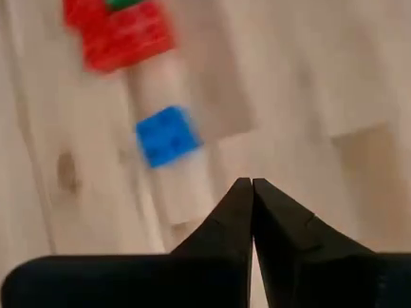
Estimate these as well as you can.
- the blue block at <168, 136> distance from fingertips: 4 inches
